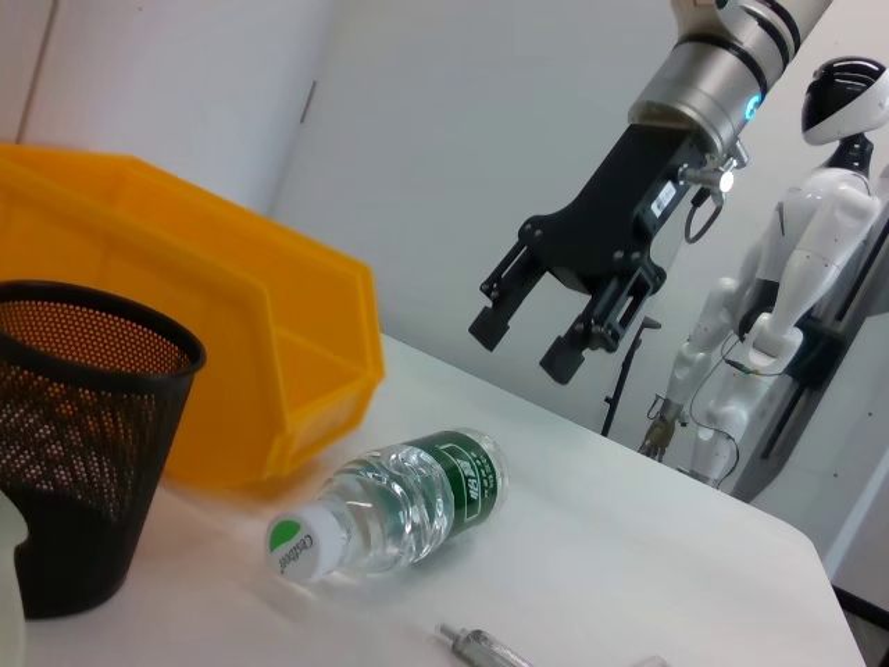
**Question:** If tape were laid horizontally from the left edge of the picture, which would it reach only using more tape, the cap seen at (x=303, y=538) or the white humanoid seen at (x=825, y=216)?
**Answer:** the white humanoid

**Question:** If the picture were mirrored vertically, on which side of the white humanoid seen at (x=825, y=216) would the label seen at (x=464, y=459) show up, right or left?
**Answer:** left

**Question:** To move the cap seen at (x=303, y=538) toward the frame edge it is already nearest, should the wrist yaw right or left?
**Answer:** right

**Question:** With y growing downward, would a filter keeping objects whose y is greater than the y of the white humanoid seen at (x=825, y=216) keep the cap seen at (x=303, y=538)?
**Answer:** yes

**Question:** If the photo is trimmed a little at a time from the bottom, which of the cap seen at (x=303, y=538) or the white humanoid seen at (x=825, y=216) gets cut off first?
**Answer:** the cap

